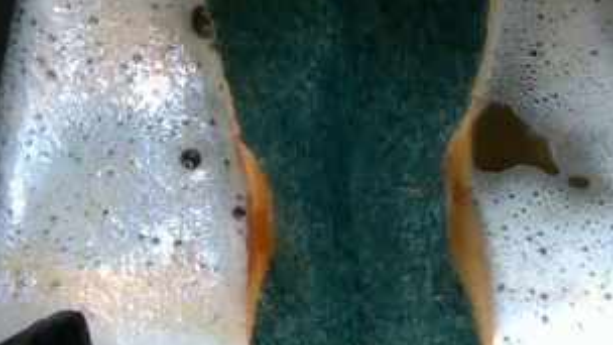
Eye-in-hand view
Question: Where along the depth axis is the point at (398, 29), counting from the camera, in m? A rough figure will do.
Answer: 0.10 m, roughly.

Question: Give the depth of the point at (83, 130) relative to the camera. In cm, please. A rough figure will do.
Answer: Its depth is about 15 cm.

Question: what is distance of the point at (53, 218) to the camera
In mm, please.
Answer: Close to 157 mm.

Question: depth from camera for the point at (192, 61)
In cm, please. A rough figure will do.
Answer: The point at (192, 61) sits about 14 cm away.

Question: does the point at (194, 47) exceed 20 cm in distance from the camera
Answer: no

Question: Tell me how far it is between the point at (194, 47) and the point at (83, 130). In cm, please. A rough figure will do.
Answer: Looks like 3 cm.

